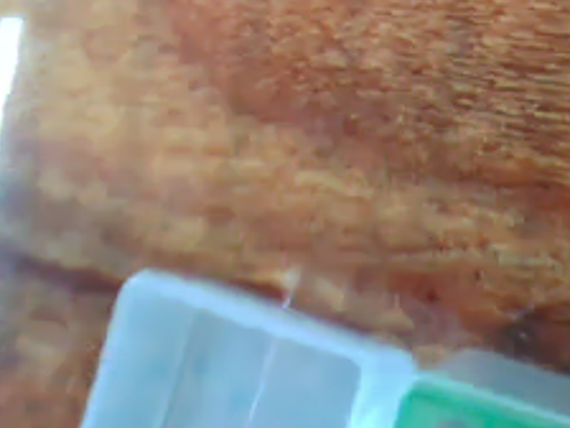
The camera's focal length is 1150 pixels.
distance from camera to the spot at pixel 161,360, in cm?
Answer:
It's 45.8 centimetres away.
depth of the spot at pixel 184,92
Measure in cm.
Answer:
Roughly 45.8 centimetres from the viewpoint.
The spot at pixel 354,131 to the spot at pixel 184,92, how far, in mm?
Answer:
The distance is about 68 millimetres.
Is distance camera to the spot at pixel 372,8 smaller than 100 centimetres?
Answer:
Yes
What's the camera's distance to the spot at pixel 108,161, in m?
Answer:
Looks like 0.465 metres.
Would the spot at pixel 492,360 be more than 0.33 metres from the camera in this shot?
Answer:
Yes
